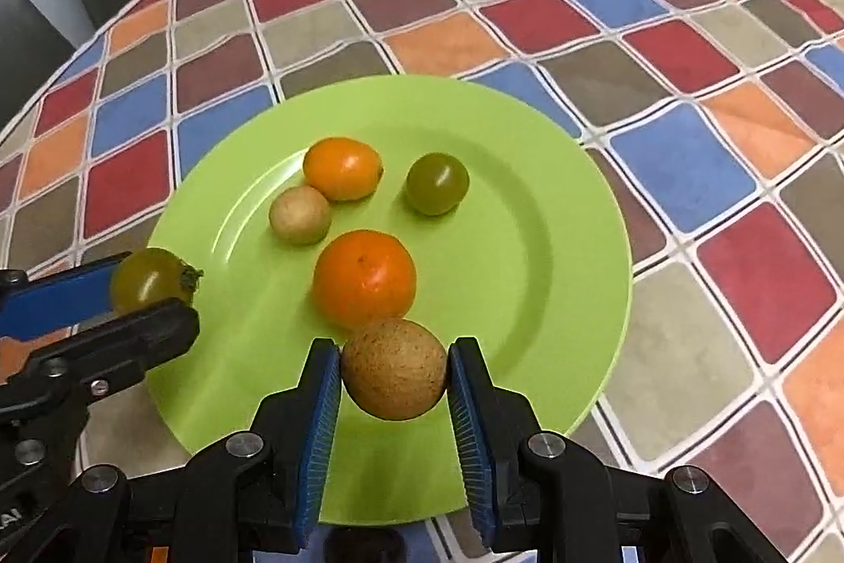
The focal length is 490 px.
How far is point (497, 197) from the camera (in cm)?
22.1
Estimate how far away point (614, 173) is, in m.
0.23
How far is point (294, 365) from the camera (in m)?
0.19
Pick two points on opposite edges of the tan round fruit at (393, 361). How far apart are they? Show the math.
Real size: about 2.5 cm
Edge pixels: (393, 318), (393, 420)
Size in the image = 420 - 318 = 102 px
